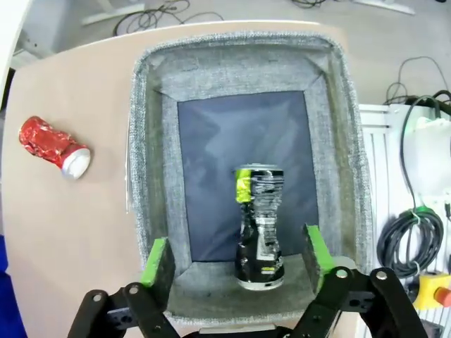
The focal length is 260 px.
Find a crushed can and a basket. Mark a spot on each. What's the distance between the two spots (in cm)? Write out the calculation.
Crushed can: pixel (260, 236), depth: about 25.3 cm
Basket: pixel (144, 141), depth: about 24.8 cm
Offset across the image: about 15.2 cm
Depth offset = 25.3 - 24.8 = 0.5 cm
Distance = sqrt(offset across the image^2 + depth offset^2) = sqrt(15.2^2 + 0.5^2) = 15.2 cm
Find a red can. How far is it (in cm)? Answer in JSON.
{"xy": [53, 146], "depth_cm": 29.2}
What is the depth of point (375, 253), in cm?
42.6
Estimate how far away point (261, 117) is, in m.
0.304
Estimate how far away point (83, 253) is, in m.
0.316
